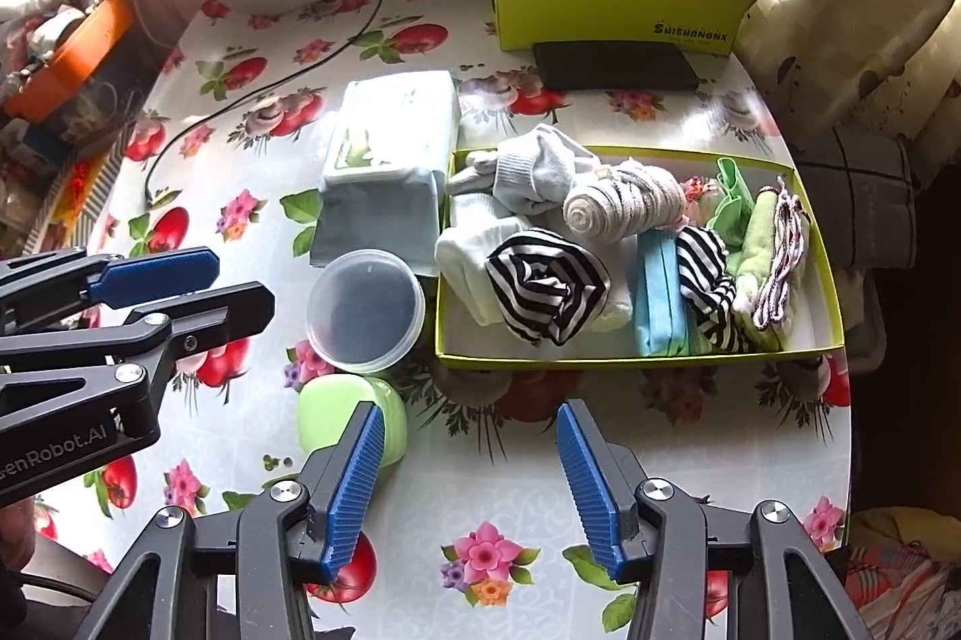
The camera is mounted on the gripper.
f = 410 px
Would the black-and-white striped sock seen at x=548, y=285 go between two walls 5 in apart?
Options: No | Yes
Yes

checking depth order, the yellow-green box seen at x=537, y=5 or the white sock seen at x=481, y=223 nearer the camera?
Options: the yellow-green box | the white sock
the white sock

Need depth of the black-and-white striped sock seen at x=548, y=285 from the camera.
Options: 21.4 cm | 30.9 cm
21.4 cm

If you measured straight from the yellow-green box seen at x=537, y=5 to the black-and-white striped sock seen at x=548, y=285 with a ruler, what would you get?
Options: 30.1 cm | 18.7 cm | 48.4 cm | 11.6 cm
30.1 cm

